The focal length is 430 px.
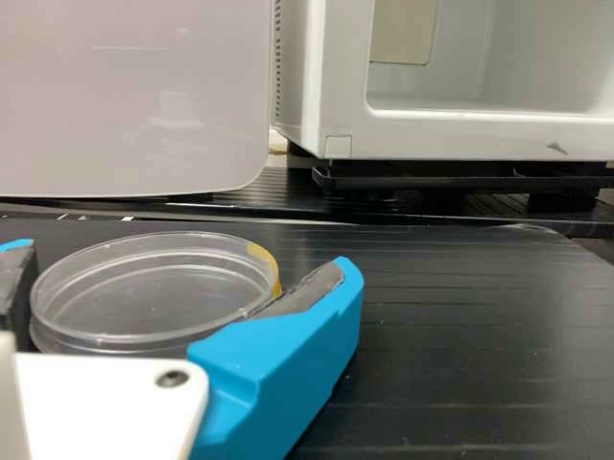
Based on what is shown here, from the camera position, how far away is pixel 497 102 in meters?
0.58

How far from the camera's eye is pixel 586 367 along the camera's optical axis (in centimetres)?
16.8

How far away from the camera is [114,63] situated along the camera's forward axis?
310mm

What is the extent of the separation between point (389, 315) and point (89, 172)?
0.26 m

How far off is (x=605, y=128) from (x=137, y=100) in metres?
0.37

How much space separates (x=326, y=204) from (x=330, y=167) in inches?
1.49

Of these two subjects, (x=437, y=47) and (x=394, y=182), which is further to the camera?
(x=437, y=47)

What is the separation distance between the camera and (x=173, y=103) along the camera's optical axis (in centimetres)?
32.8

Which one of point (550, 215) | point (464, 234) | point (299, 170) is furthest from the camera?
point (299, 170)

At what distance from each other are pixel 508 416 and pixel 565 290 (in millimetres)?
112

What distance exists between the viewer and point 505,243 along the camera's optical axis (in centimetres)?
28.1

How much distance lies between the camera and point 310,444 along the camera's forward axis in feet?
0.42

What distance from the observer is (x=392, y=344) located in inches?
6.93

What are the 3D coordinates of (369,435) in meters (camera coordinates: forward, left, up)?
(0.133, -0.019, -0.063)

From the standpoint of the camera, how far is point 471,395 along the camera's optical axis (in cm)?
15.1

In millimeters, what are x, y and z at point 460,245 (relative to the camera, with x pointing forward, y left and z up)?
(277, -98, -10)

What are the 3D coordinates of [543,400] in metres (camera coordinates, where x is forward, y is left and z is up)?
(0.151, -0.082, -0.059)

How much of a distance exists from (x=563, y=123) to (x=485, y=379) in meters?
0.27

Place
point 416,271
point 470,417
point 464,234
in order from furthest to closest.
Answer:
point 464,234 → point 416,271 → point 470,417

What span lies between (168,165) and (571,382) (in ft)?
0.98

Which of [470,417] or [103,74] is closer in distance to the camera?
[470,417]

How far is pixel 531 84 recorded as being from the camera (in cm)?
51.2

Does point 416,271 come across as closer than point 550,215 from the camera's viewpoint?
Yes
